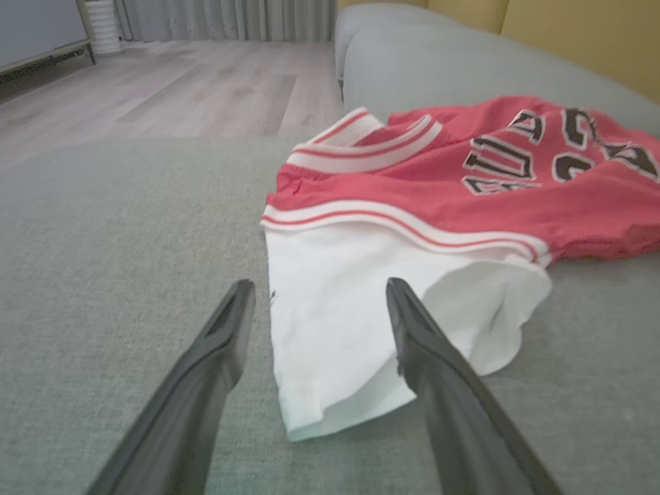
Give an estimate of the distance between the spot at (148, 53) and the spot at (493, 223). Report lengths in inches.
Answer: About 128.9 in.
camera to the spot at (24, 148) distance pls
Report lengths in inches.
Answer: About 47.4 in.
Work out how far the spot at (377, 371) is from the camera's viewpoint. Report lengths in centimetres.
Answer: About 12.9 cm.
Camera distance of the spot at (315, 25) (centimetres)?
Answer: About 312.8 cm.
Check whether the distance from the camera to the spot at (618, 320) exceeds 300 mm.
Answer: Nope.
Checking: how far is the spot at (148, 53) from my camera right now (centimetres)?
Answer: About 264.4 cm.
